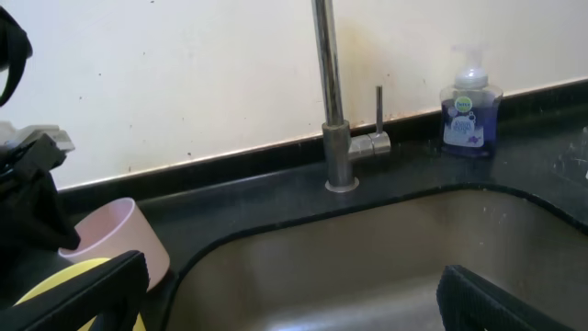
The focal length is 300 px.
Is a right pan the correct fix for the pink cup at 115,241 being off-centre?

no

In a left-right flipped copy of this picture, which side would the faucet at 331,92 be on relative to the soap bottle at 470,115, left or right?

right

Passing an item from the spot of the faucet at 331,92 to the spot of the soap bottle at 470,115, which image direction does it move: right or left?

right

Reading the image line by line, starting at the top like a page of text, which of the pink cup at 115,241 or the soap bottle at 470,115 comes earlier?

the soap bottle

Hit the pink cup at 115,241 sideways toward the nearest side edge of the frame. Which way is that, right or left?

left

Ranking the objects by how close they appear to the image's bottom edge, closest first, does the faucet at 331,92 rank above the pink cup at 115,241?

no

